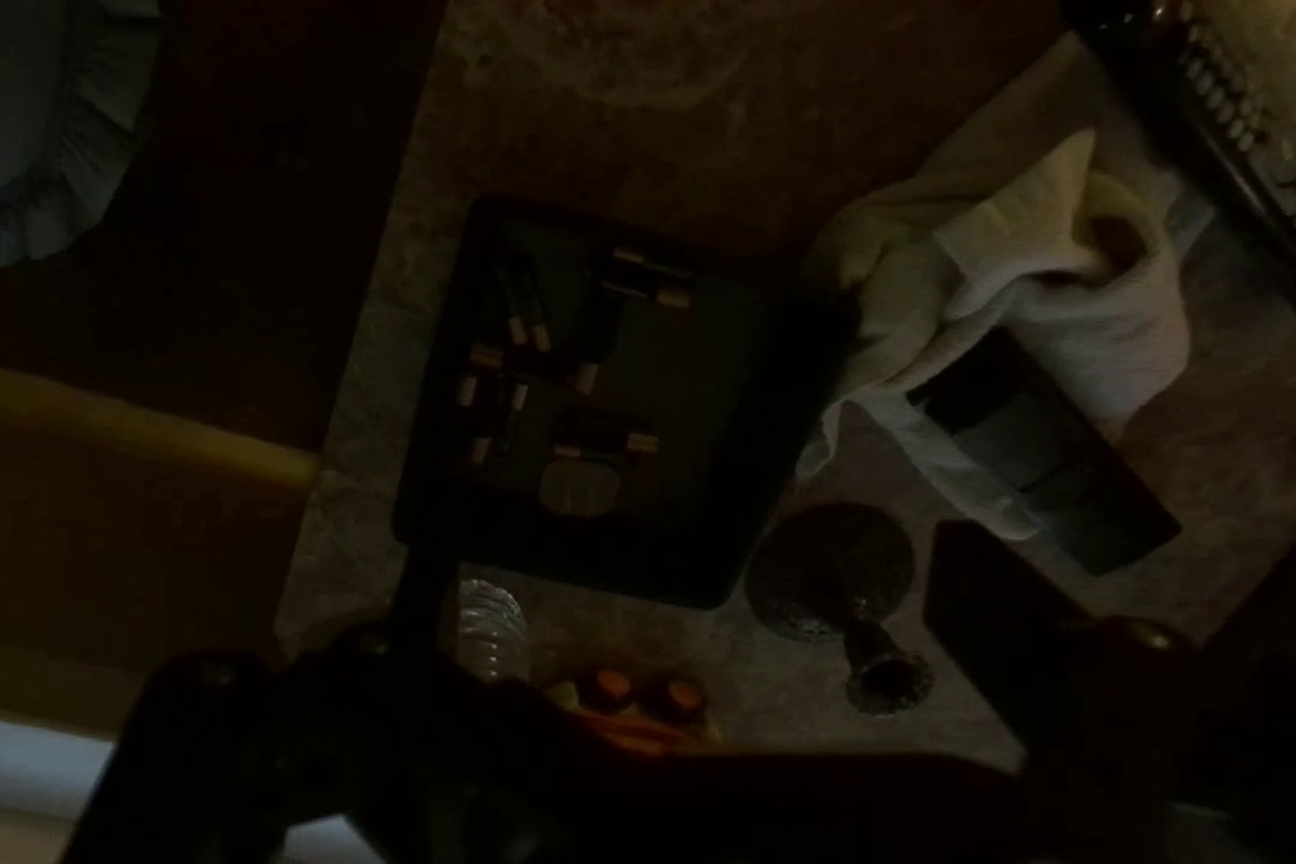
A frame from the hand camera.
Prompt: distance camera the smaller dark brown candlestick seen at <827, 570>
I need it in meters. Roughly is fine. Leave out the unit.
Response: 0.48

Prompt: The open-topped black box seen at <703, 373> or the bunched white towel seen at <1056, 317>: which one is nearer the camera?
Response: bunched white towel

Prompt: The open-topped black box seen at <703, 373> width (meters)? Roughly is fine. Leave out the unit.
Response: 0.18

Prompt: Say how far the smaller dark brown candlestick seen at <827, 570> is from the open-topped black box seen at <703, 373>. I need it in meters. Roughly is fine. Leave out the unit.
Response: 0.14

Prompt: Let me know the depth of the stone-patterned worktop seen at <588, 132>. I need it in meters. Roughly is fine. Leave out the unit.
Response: 0.38

